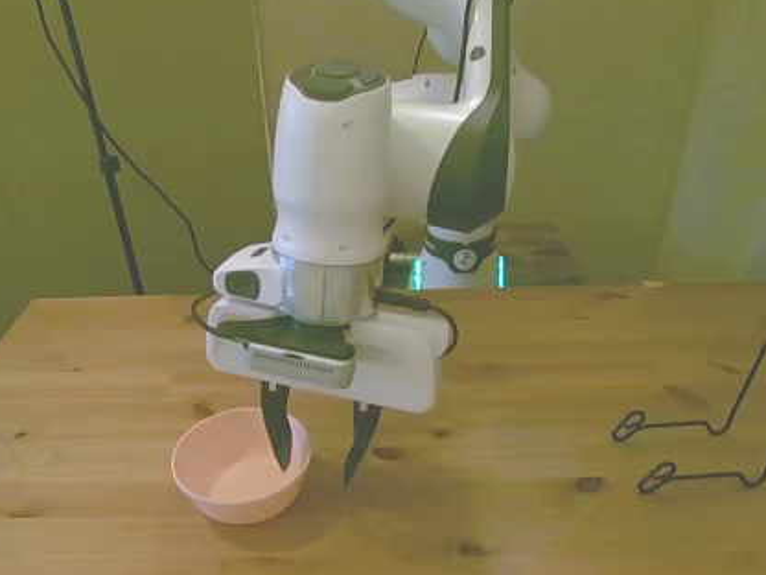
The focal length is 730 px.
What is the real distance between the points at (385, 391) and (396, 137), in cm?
19.9
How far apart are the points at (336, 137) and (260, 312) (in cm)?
15.8
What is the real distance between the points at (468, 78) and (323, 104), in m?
0.17
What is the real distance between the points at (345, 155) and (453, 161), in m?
0.10
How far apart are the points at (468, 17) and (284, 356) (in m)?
0.33
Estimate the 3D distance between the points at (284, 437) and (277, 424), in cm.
2.2
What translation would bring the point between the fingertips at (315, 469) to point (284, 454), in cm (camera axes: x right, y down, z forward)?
-2.9, -1.3, 0.3
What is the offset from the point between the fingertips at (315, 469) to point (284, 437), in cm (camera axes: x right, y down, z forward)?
-2.8, -3.0, -0.7
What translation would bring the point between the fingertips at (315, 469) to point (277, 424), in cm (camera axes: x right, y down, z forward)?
-3.3, -4.3, -2.3
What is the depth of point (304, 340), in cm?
59.2
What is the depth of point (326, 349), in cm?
59.0
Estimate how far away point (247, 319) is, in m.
0.60
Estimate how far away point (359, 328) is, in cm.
56.9
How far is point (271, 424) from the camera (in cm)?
64.7
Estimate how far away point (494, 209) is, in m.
0.57
